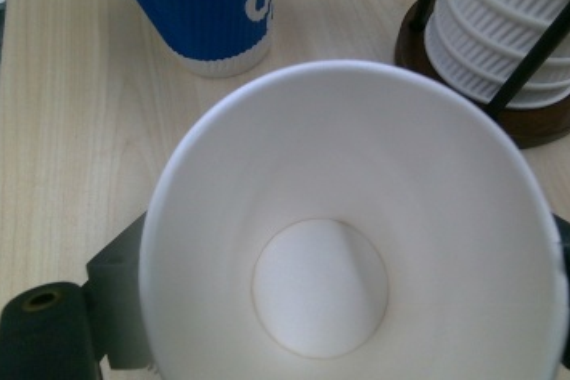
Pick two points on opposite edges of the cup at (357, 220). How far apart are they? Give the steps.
Real span ~ 7.9 cm
Endpoints: (146, 220), (553, 220)
Span in the image = 553 - 146 = 407 px
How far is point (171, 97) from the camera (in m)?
0.189
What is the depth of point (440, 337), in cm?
8.7
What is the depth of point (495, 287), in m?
0.077
